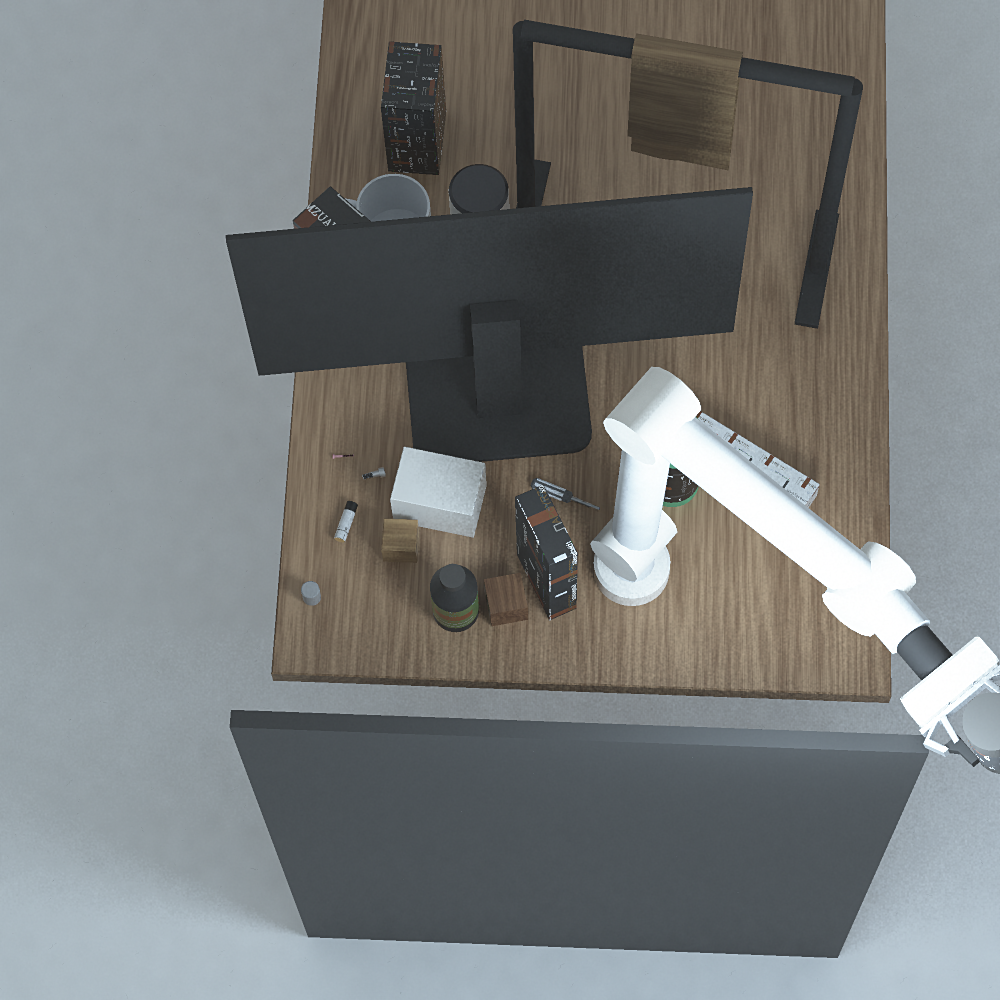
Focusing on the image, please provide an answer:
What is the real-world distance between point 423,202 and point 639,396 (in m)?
0.702

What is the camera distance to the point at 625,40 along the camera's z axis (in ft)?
10.028

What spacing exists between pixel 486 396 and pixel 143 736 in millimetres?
1011

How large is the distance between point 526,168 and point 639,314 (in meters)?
0.266

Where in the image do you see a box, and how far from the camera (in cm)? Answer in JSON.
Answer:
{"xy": [546, 552], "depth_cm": 312.8}

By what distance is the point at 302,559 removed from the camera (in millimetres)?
3335

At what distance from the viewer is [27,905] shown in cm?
397.3

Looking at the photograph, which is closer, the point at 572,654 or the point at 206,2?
the point at 572,654

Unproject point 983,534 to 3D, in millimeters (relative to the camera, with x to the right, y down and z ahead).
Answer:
(728, 52, 4156)

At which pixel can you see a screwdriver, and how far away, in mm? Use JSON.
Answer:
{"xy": [561, 493], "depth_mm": 3343}

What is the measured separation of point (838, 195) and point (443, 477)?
1.885 feet

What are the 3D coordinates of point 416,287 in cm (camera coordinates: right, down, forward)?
(-9.4, -23.8, 309.6)

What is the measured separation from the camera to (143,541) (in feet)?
13.703

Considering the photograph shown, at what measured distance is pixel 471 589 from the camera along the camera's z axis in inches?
126.70

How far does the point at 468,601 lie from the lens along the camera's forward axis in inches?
126.75

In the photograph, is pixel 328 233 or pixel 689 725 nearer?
pixel 328 233

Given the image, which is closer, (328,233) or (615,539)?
(328,233)

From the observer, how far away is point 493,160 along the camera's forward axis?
3.531 meters

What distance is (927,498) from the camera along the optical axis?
4.179m
